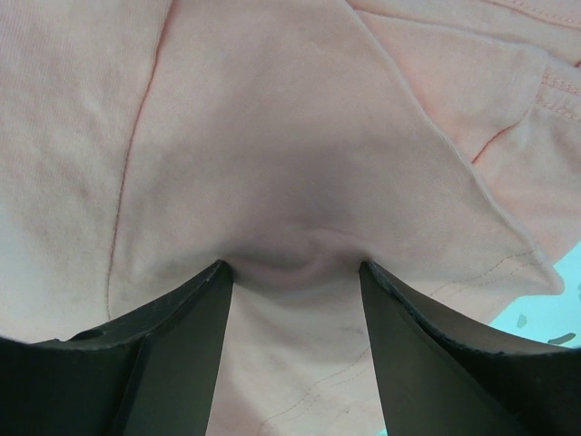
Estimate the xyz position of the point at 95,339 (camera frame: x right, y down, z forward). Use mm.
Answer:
(-37, 21, 65)

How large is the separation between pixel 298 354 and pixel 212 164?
100 mm

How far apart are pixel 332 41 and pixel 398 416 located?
0.11m

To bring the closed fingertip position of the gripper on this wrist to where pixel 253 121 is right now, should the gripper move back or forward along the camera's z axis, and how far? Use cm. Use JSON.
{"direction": "back", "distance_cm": 2.4}

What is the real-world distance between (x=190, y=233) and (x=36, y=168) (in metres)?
0.06

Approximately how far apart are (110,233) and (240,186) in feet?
0.18

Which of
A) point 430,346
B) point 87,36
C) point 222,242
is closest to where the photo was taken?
point 430,346

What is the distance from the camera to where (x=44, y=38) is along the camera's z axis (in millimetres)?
110

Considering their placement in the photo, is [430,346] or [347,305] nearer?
[430,346]

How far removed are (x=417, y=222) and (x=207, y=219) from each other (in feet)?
0.27

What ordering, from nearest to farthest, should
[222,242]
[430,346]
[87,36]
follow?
[430,346] → [87,36] → [222,242]

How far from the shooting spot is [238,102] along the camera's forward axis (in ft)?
0.40

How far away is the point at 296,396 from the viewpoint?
18.6cm

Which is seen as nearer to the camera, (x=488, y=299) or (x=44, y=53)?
(x=44, y=53)

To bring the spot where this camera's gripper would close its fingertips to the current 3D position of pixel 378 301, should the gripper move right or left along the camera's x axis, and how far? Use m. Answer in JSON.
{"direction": "right", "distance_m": 0.027}

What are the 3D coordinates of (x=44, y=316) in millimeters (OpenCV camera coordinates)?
(-106, 39, 148)

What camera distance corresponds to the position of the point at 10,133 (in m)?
0.12

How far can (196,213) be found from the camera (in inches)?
5.41

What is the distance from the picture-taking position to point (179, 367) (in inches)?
3.32

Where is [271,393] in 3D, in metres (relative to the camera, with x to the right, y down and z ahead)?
(-0.013, 0.088, 0.185)

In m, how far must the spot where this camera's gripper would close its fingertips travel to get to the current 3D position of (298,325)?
0.03

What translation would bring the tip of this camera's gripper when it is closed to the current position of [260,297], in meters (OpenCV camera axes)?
(-0.015, 0.014, 0.005)

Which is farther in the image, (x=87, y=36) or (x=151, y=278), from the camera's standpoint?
(x=151, y=278)

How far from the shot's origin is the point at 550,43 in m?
0.12

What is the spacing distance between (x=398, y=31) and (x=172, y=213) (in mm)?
103

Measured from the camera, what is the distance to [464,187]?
0.460ft

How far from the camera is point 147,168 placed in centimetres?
13.0
